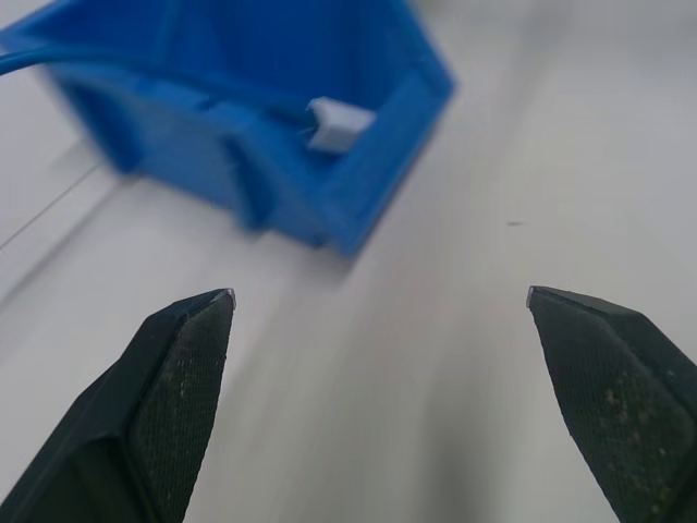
Question: For this image, determine the depth of pixel (x=119, y=215).
Answer: 23.6 cm

Question: is pixel (x=357, y=404) further away than 7 cm from cam
Answer: Yes

Question: If I drew a straight line from pixel (x=379, y=130) to pixel (x=119, y=215), how long would it be?
Answer: 15.0 cm

Question: Estimate the camera's range to pixel (x=167, y=470).
Answer: 6.4 cm

Question: Pick the farther one: pixel (x=672, y=447) or pixel (x=263, y=235).
Answer: Pixel (x=263, y=235)

